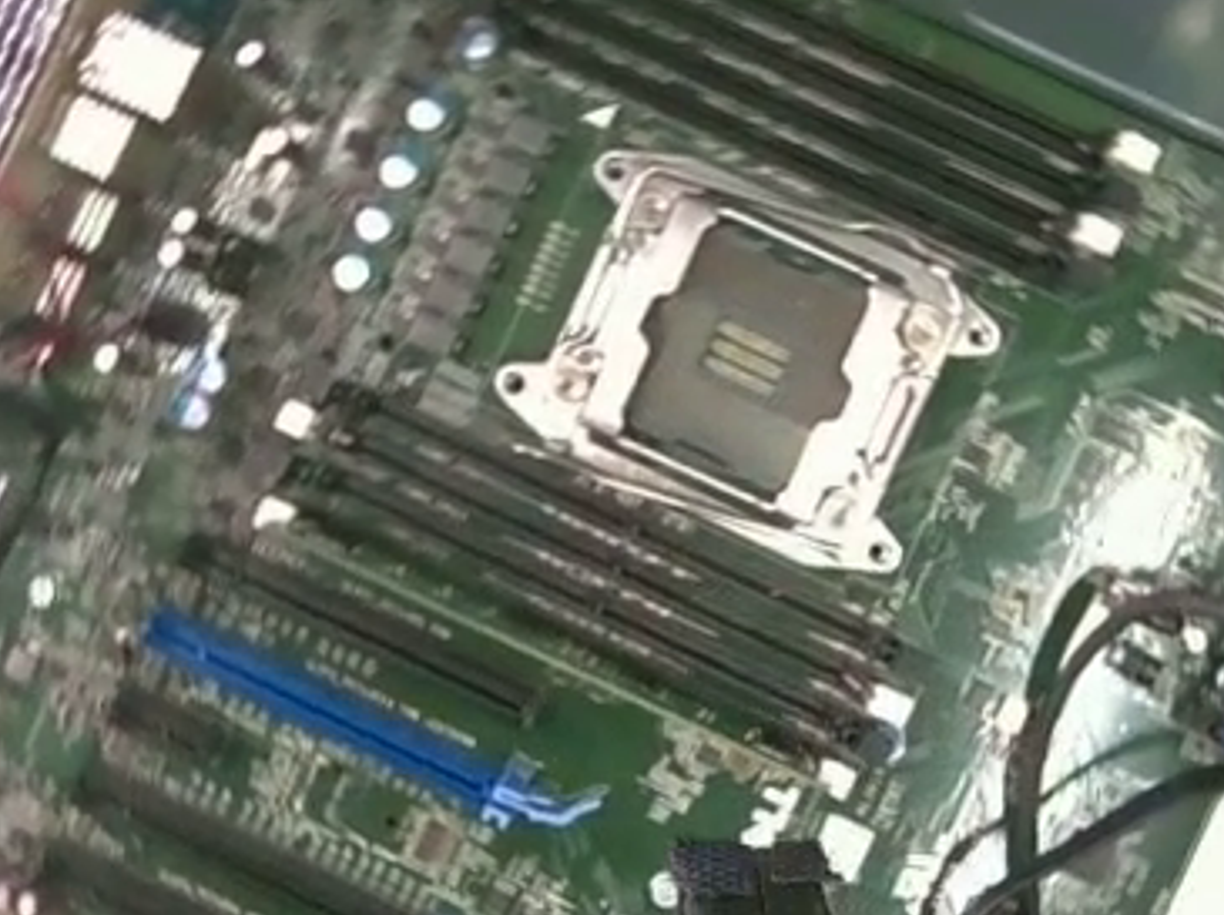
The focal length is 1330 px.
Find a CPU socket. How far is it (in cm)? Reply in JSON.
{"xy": [746, 360], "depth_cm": 31.2}
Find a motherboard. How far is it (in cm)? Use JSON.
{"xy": [612, 370], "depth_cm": 30.7}
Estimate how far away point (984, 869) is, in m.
0.31
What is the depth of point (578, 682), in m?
0.31
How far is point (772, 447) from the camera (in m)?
0.31
